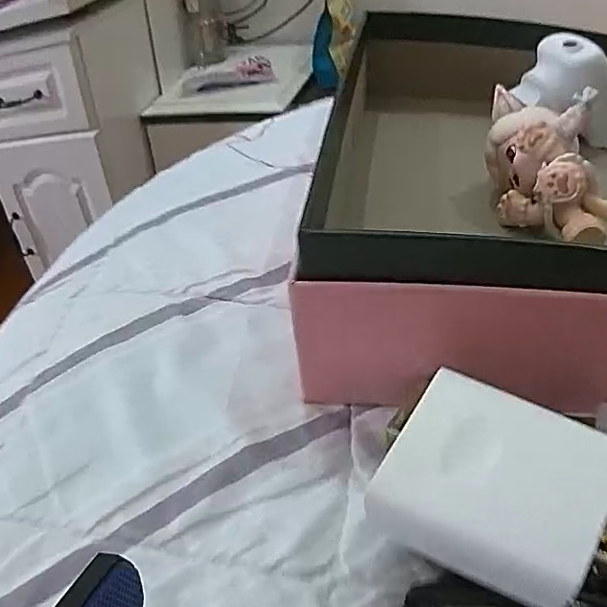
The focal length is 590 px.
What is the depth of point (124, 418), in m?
0.164
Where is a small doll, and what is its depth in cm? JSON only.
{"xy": [536, 165], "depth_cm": 20.6}
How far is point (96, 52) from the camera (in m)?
0.794
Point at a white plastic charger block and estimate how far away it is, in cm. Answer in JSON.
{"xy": [488, 481], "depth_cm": 11.9}
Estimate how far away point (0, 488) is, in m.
0.147
